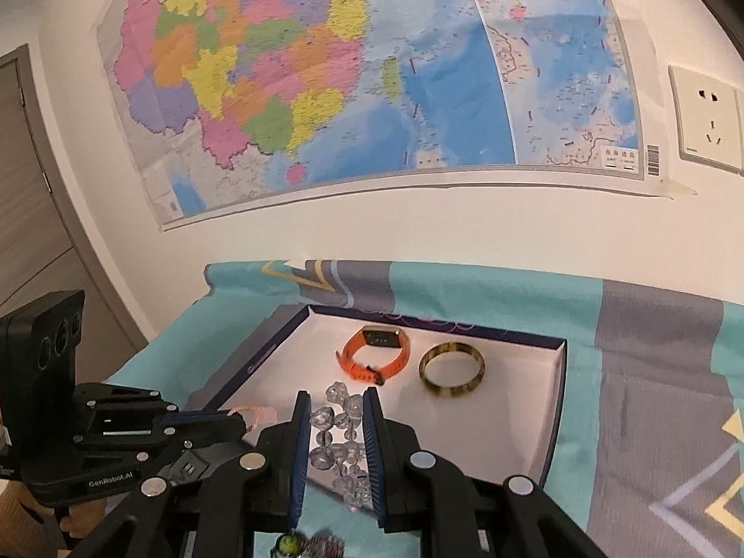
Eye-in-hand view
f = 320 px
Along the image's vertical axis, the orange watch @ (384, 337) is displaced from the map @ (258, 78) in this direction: down.
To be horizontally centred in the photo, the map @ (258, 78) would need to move right.
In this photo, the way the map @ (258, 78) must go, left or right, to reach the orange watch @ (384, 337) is right.
